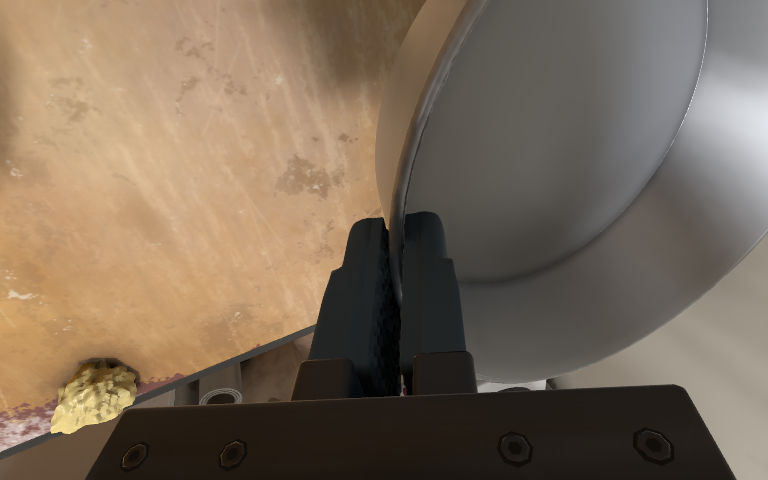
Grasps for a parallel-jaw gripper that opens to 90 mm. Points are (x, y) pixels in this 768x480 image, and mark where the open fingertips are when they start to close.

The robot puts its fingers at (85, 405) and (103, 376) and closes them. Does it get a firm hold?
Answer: No

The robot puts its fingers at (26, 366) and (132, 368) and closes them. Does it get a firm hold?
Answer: No

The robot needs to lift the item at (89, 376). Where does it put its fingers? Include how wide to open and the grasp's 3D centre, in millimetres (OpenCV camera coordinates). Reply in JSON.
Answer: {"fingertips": [[41, 386], [152, 389]], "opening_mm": 68, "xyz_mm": [-210, 110, 295]}

